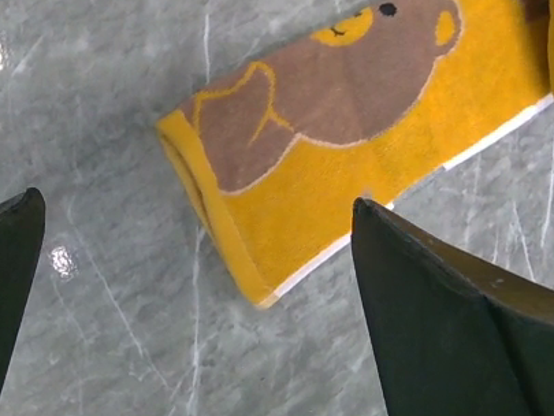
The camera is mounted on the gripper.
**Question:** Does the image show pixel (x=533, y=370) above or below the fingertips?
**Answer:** below

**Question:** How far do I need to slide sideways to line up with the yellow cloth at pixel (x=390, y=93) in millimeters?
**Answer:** 113 mm right

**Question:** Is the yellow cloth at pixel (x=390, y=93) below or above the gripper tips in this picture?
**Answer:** above

